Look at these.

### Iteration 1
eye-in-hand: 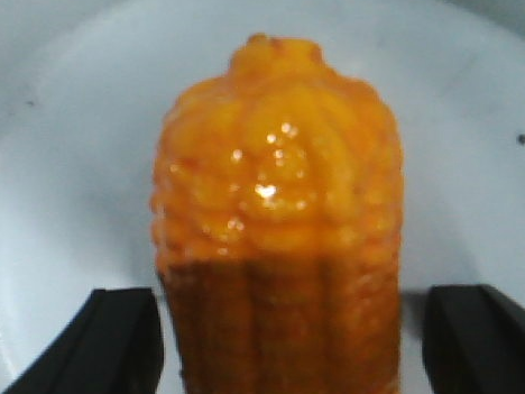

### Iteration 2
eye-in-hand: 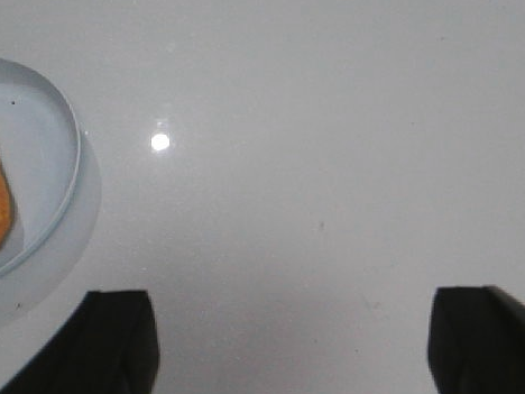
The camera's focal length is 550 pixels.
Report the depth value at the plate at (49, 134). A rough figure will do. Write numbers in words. Four hundred thirteen millimetres.
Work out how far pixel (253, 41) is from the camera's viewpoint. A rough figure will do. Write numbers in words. Four hundred forty-three millimetres.
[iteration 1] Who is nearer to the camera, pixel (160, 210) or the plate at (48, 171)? Pixel (160, 210).
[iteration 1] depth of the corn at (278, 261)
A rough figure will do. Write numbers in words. Ninety-two millimetres.
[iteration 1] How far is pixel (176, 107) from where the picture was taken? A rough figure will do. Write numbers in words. Ninety-nine millimetres.
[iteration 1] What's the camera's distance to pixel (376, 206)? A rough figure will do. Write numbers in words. Ninety-five millimetres.
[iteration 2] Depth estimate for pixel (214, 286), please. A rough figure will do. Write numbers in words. Three hundred sixty millimetres.
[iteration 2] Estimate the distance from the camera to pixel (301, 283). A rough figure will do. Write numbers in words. Three hundred fifty-eight millimetres.
